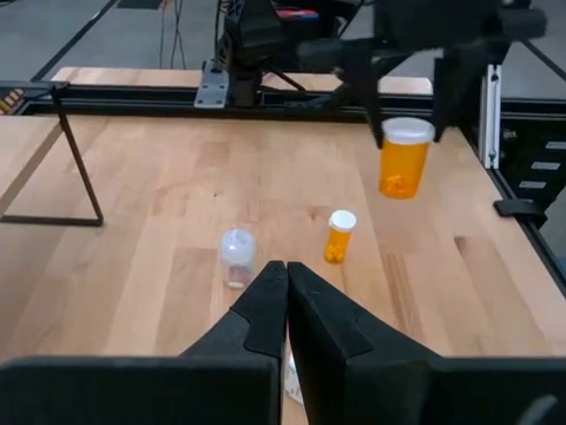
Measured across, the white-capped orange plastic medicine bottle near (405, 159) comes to 39 mm.
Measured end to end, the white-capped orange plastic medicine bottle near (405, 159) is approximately 78 mm.
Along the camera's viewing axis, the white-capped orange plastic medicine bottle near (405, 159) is 345 mm out.
